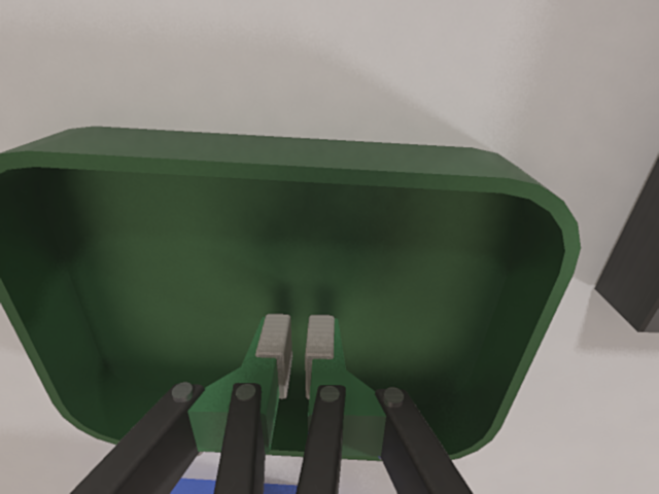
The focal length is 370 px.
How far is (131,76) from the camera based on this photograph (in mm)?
91

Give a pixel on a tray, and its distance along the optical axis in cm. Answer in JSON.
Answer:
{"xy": [249, 250], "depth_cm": 11.2}

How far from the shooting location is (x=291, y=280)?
0.12 metres

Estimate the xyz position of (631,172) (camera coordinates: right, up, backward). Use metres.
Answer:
(0.083, 0.020, -0.100)

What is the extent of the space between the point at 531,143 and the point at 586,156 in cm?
1.6

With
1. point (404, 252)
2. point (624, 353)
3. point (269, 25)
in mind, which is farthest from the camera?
point (624, 353)

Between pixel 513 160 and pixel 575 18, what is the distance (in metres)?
0.03

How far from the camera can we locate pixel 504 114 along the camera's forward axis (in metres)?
0.09

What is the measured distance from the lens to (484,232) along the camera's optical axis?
0.350 feet

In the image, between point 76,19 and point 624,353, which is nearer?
point 76,19

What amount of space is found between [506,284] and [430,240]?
0.03 meters

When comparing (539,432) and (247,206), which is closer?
(247,206)

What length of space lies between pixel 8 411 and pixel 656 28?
259mm

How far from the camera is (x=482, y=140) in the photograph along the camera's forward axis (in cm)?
9.6

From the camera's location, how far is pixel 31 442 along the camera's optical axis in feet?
0.56

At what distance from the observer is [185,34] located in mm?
86

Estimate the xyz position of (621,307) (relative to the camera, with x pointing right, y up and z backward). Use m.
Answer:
(0.086, -0.018, -0.107)

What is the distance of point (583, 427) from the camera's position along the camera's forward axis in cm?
15.6
